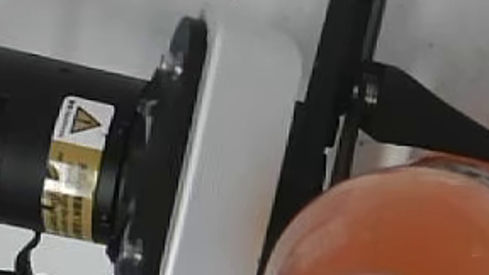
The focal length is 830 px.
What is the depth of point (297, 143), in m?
0.242
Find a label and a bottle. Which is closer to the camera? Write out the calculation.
Label: pixel (80, 134), depth: about 24.2 cm
Bottle: pixel (377, 274), depth: about 12.4 cm
Comparison: 12.4 < 24.2
Closer to the camera: bottle
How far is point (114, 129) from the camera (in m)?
0.244
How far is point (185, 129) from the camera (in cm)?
18.3
